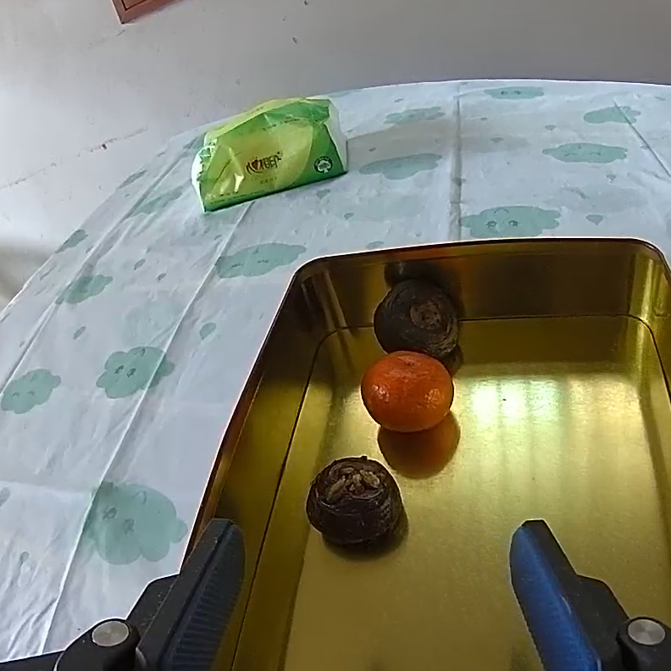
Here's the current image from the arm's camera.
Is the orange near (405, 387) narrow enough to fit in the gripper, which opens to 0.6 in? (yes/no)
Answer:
no
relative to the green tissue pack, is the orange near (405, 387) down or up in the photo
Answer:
down
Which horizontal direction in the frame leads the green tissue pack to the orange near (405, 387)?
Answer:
right
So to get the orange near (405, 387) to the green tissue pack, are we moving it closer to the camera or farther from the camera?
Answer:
farther
